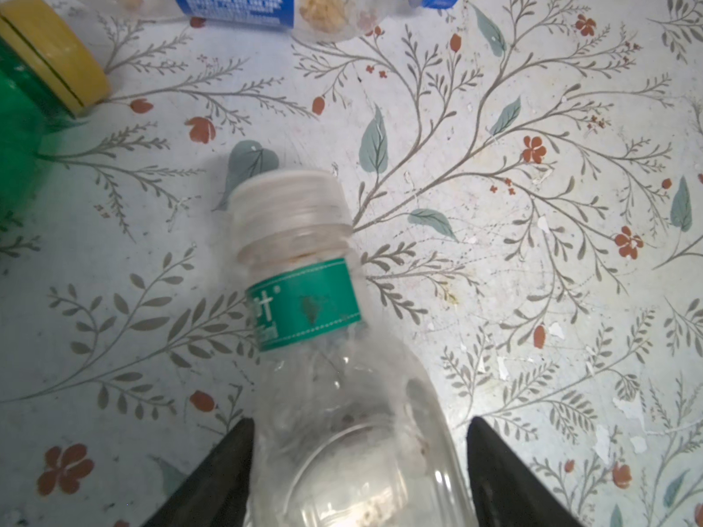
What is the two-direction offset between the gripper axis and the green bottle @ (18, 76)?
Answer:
Go 0.106 m left and 0.095 m up.
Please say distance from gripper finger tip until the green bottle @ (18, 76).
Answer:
0.151 m from the fingertips.
